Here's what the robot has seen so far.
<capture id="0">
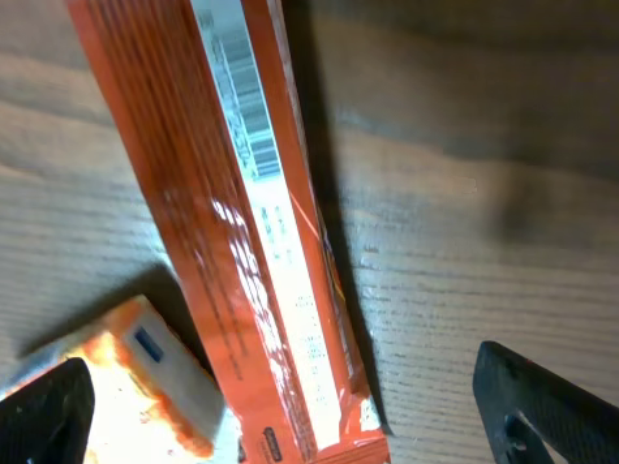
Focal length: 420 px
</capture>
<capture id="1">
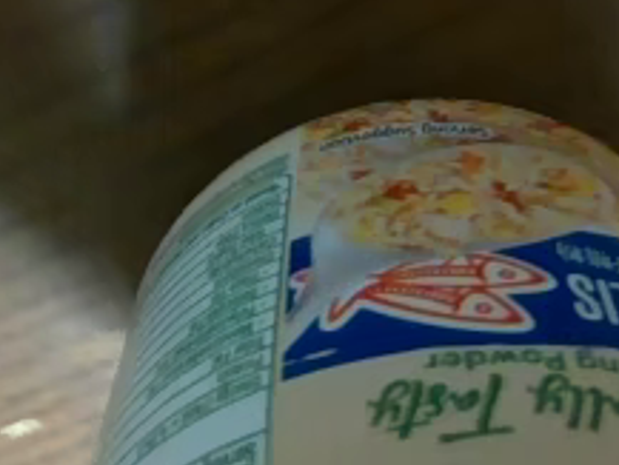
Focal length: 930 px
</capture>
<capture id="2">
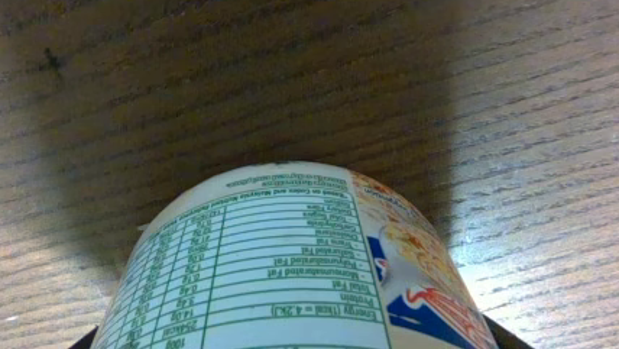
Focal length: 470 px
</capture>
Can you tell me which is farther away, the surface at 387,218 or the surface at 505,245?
The surface at 505,245 is more distant.

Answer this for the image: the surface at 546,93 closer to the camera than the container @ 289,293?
No

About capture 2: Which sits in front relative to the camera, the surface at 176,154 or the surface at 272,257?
I'd say the surface at 272,257.

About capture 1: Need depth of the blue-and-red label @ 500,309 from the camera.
Roughly 3 inches from the viewpoint.

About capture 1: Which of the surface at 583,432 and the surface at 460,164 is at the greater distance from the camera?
Farther: the surface at 460,164

